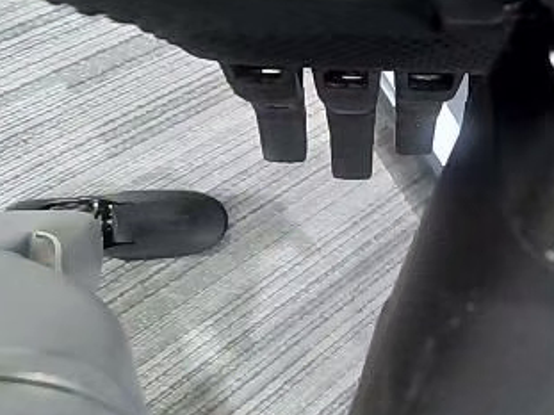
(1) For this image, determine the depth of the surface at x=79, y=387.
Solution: That's 17.5 cm.
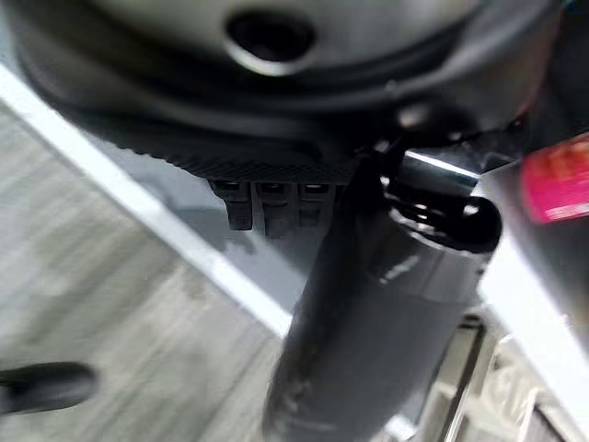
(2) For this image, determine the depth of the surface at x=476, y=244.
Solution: That's 5.9 cm.
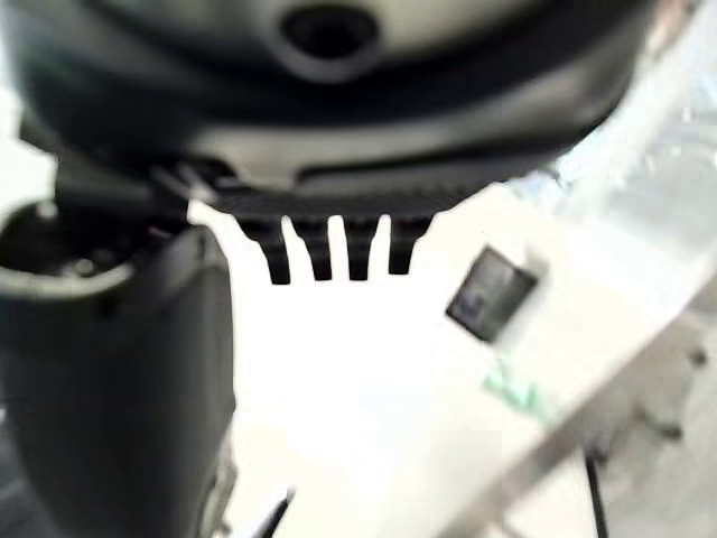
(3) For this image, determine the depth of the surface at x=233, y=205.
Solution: That's 6.7 cm.
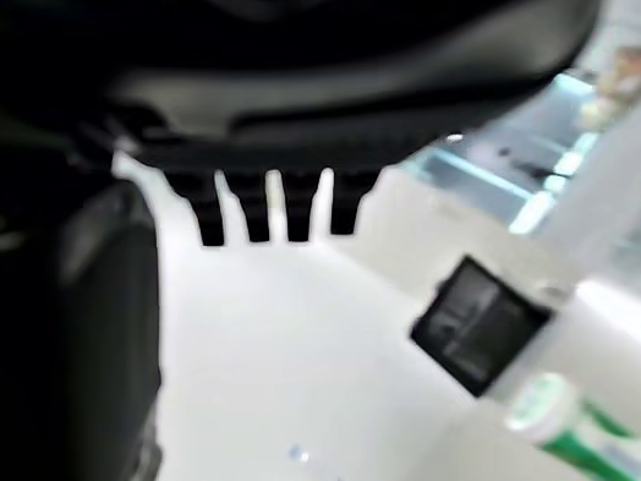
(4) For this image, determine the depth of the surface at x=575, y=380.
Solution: That's 50.9 cm.
